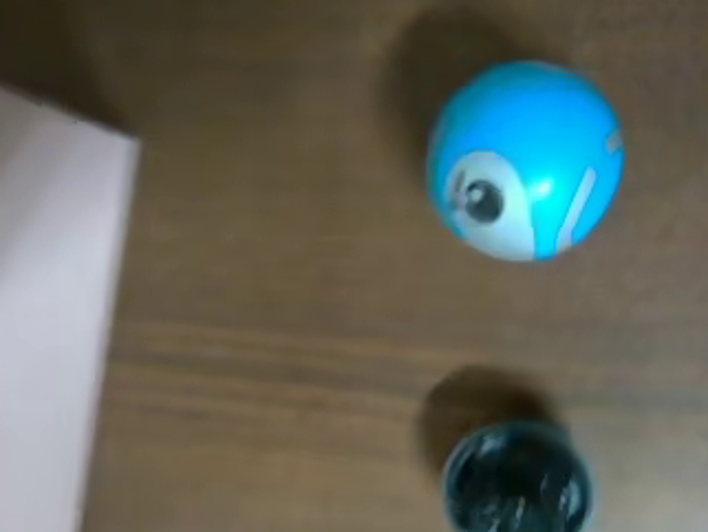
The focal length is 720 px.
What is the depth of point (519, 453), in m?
0.246
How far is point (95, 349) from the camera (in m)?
0.289
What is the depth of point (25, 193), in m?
0.222
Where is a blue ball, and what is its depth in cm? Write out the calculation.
Pixel: (523, 144)
Edge pixels: (526, 62), (526, 259)
Apparent span = 259 - 62 = 197 px
Physical span ~ 5.8 cm
Distance from the camera = focal length * physical span / apparent span = 720 * 5.8 / 197 = 21.2 cm
